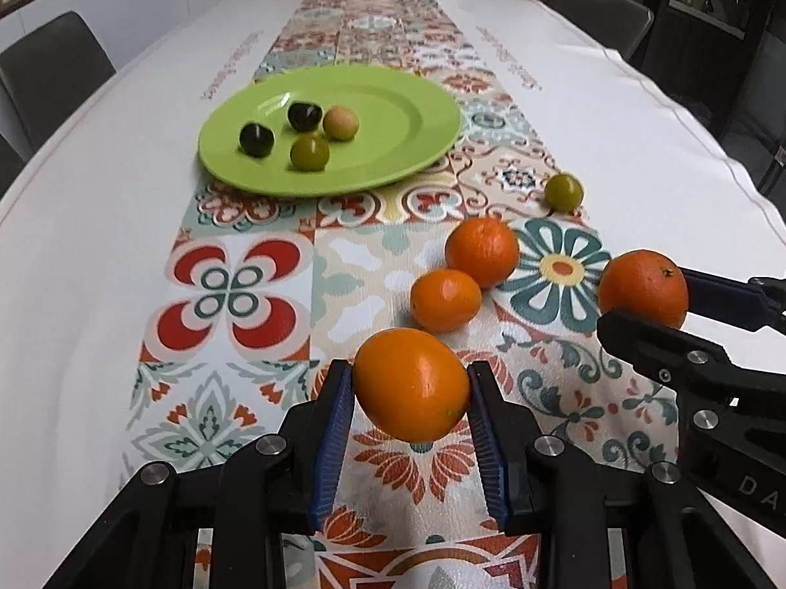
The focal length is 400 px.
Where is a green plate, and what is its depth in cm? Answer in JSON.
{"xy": [408, 118], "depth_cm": 32.8}
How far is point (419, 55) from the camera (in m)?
0.462
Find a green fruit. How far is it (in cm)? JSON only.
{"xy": [311, 153], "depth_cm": 25.9}
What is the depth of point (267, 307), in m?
0.206
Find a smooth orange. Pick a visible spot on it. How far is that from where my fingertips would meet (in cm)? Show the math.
Where the fingertips would meet: at (408, 373), depth ≈ 13.1 cm
Smooth orange: at (412, 386), depth ≈ 10.3 cm
Forward = object depth − fingertip depth = 10.3 − 13.1 = -2.8 cm
Right of the fingertips ≈ 0.1 cm
Down from the fingertips ≈ -0.4 cm
Straight-line distance = √(forward² + right² + down²) = √((-2.8)² + 0.1² + (-0.4)²) = 2.8 cm
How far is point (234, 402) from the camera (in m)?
0.170
